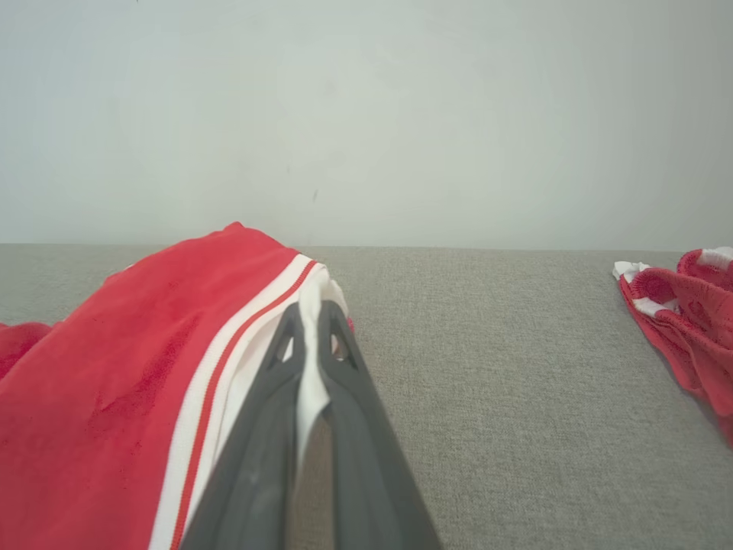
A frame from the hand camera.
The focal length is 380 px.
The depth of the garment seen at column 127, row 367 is 147 mm.
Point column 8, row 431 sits 114 mm from the camera.
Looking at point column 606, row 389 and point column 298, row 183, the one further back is point column 298, row 183.
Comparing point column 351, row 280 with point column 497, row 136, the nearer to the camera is point column 351, row 280.
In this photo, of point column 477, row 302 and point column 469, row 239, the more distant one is point column 469, row 239.
